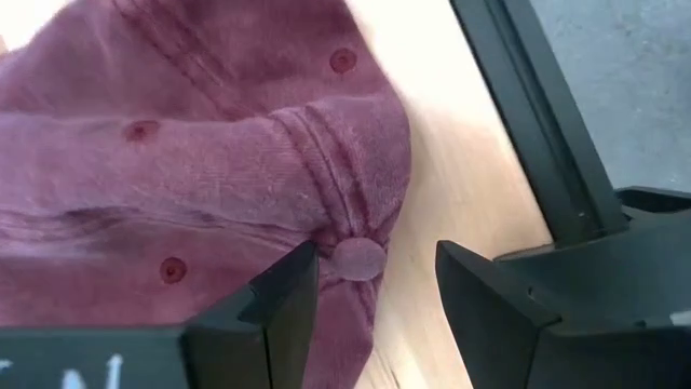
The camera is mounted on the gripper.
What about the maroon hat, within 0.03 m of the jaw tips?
no
